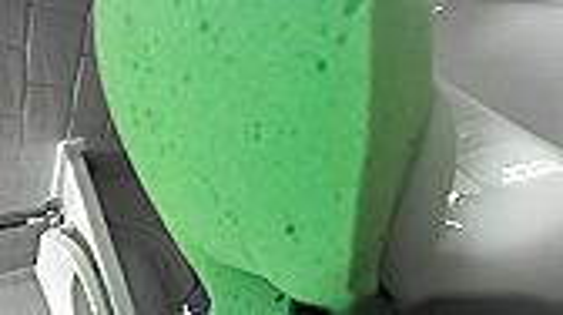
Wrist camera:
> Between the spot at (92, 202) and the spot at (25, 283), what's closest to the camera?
spot at (92, 202)
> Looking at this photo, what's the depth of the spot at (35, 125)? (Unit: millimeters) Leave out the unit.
621
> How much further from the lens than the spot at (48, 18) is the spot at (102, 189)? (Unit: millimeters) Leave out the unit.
333
